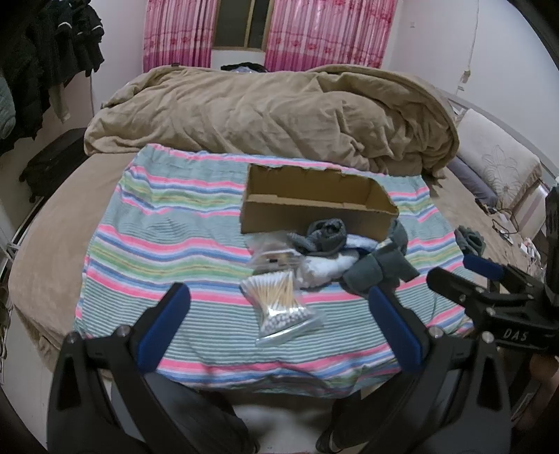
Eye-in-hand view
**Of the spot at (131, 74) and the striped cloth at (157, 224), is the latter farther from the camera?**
nope

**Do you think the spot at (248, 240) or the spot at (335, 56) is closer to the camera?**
spot at (248, 240)

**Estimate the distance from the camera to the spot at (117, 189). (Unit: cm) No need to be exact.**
33

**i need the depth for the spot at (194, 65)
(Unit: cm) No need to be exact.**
191

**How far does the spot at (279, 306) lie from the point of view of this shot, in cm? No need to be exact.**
23

